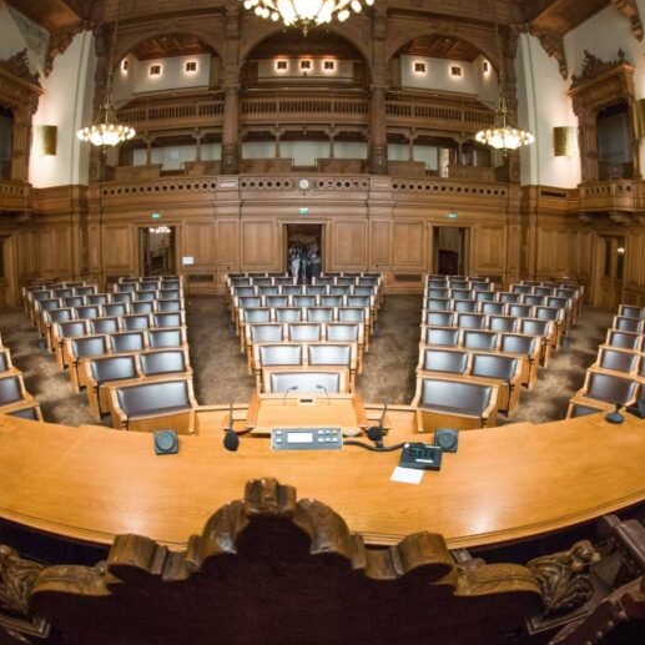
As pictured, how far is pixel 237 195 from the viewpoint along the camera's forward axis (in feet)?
39.8

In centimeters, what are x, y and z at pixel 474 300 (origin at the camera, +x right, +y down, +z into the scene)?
(276, -42, 840)

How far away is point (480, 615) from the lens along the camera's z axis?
1.09 m

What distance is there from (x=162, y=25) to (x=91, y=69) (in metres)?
2.36

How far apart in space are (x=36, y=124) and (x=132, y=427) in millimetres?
12312

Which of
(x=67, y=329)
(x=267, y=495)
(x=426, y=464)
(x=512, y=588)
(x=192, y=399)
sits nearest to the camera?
(x=267, y=495)

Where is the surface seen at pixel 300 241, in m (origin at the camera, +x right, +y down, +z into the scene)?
(-0.87, -3.14, 17.55)

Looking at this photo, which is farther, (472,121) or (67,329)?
(472,121)

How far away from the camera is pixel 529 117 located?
42.0 ft

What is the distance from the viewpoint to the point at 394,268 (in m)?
12.6

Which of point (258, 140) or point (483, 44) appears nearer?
point (483, 44)

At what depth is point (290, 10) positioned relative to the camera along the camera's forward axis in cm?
594

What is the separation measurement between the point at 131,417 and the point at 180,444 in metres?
2.01

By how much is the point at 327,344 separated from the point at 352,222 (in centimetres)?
760

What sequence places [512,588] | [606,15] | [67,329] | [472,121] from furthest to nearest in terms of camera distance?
[472,121] → [606,15] → [67,329] → [512,588]

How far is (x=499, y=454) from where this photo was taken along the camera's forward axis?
2165 mm

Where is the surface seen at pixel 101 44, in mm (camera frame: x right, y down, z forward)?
(-6244, -7866, 12510)

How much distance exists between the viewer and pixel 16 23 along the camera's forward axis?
11333mm

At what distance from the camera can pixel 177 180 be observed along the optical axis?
12.2 m

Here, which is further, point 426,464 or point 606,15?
point 606,15

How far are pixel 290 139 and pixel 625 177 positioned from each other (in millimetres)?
10445

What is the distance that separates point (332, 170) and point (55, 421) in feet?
39.7

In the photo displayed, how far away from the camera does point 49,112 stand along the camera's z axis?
12416mm
